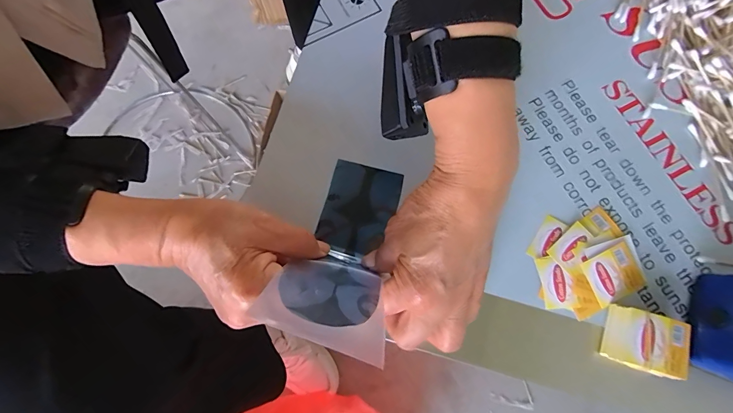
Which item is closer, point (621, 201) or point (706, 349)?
point (706, 349)

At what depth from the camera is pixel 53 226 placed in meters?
0.199

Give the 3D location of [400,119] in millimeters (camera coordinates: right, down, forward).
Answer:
(23, -60, 241)

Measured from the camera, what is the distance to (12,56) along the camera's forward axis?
0.789ft

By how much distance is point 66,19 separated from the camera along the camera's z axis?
26.3 centimetres

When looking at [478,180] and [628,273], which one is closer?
[478,180]

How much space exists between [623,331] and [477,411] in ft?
1.713

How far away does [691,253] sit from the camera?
28.9 centimetres

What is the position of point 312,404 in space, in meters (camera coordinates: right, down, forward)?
(-0.093, 0.339, 0.599)

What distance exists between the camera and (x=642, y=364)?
25.1 centimetres

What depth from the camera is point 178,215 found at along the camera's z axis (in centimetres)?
22.3

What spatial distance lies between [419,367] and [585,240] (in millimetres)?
505

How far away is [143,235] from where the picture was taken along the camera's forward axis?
0.710ft

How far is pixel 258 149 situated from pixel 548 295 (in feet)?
2.175

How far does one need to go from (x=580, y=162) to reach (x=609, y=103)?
0.066m

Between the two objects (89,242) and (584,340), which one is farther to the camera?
(584,340)

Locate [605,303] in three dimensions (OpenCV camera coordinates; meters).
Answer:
(0.191, 0.077, 0.279)

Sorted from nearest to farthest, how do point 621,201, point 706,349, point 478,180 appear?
point 478,180, point 706,349, point 621,201

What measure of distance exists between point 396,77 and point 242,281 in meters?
0.167

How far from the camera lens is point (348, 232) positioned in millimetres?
293

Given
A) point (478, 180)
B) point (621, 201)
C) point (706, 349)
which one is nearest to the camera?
point (478, 180)

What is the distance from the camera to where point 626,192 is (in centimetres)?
30.2

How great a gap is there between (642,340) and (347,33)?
13.89 inches
